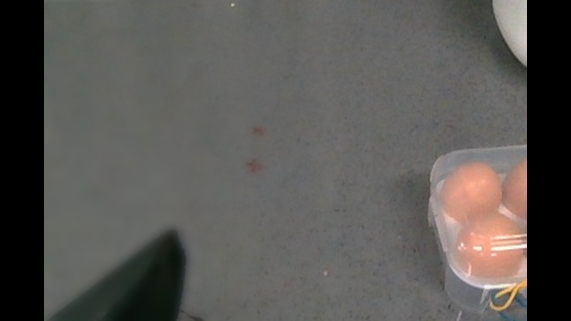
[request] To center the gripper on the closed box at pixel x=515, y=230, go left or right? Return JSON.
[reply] {"estimate": "right"}
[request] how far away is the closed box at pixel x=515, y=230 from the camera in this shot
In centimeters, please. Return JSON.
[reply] {"estimate_cm": 32.5}
